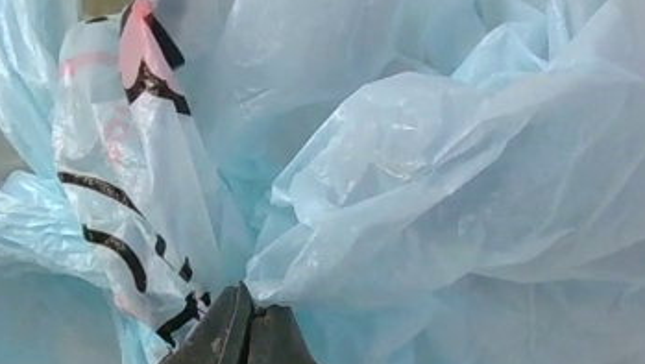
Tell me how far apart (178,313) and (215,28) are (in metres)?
0.06

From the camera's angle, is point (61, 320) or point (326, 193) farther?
point (61, 320)

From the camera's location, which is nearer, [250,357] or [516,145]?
[250,357]

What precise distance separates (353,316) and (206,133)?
0.155 ft

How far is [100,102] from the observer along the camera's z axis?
15.9 cm

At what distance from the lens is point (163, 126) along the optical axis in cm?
15.1

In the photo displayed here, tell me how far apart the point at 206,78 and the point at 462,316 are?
0.07 m

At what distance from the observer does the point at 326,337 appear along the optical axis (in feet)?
0.48

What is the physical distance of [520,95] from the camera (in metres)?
0.14

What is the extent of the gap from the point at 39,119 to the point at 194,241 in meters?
0.06

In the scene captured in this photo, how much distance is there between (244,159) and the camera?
0.530 ft

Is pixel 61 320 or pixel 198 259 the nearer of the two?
pixel 198 259

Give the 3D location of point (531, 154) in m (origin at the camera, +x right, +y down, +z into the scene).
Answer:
(0.037, -0.005, 0.143)

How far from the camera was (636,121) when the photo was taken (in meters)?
0.15

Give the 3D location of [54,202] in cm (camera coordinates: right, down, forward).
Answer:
(-5.8, 0.4, 17.1)

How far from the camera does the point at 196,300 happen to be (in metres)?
0.14

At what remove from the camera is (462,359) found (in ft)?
0.53

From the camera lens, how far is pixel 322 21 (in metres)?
0.16

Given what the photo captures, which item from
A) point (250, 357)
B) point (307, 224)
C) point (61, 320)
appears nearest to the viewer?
point (250, 357)

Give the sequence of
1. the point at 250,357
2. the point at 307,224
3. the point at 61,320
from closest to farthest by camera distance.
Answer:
1. the point at 250,357
2. the point at 307,224
3. the point at 61,320

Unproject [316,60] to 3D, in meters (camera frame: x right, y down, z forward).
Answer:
(-0.001, -0.024, 0.162)
